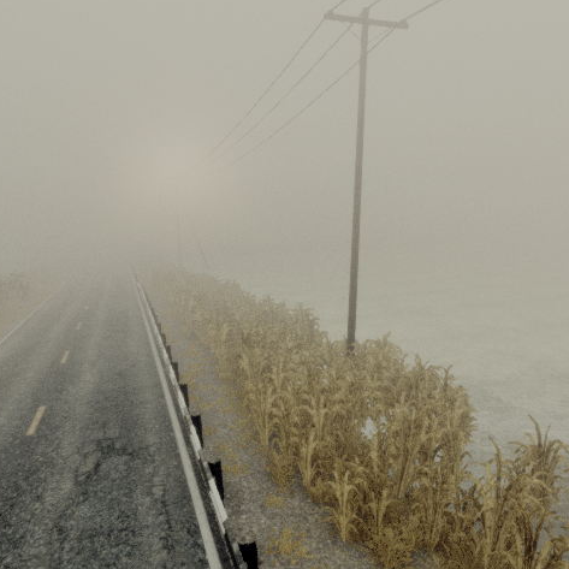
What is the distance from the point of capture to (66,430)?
980 cm

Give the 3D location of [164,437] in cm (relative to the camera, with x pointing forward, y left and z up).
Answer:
(959, 306, -385)

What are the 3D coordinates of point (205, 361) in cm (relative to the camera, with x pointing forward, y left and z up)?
(1550, 328, -313)

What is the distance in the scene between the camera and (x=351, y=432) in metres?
9.45

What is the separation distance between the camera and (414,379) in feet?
32.4

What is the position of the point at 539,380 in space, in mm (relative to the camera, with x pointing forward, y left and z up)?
(13938, -8538, -3247)

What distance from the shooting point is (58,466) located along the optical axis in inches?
326

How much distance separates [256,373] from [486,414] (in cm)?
669

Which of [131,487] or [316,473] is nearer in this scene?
[131,487]

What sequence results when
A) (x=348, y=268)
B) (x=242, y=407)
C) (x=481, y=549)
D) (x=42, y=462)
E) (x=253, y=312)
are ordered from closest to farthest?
(x=481, y=549) < (x=42, y=462) < (x=242, y=407) < (x=253, y=312) < (x=348, y=268)

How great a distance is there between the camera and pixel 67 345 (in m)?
17.2

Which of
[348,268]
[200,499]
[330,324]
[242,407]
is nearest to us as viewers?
[200,499]

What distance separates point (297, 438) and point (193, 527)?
2.48 metres

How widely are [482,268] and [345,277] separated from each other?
569 inches

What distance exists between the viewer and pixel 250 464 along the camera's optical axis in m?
8.76

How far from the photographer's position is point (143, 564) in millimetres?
5928

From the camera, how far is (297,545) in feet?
21.2

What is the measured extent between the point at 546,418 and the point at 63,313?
25.7 m

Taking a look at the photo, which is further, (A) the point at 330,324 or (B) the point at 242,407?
(A) the point at 330,324

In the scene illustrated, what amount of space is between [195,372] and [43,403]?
5004mm

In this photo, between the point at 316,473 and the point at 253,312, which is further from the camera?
the point at 253,312
